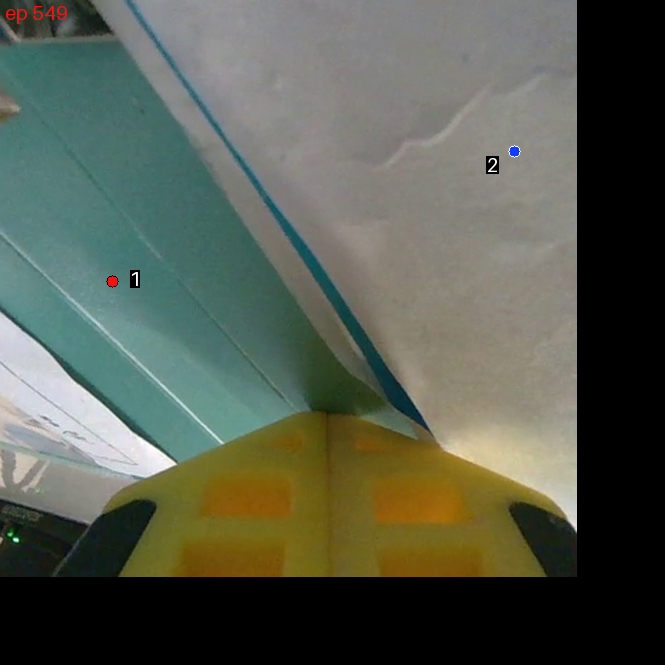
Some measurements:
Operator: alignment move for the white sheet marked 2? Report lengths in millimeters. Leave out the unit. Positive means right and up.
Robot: [13, 59]
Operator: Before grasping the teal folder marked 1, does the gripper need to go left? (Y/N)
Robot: Y
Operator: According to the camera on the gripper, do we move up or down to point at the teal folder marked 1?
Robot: up
